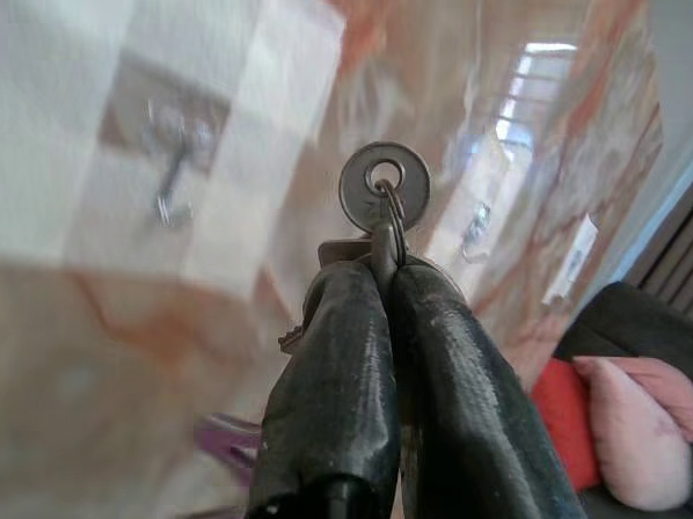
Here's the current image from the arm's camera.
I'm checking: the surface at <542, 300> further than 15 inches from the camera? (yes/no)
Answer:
yes
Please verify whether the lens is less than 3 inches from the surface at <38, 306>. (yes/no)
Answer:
no
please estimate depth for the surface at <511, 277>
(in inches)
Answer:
14.7
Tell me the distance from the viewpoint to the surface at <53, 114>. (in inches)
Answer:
4.2
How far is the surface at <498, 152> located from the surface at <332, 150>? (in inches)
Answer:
5.2
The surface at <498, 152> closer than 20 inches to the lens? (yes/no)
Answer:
yes
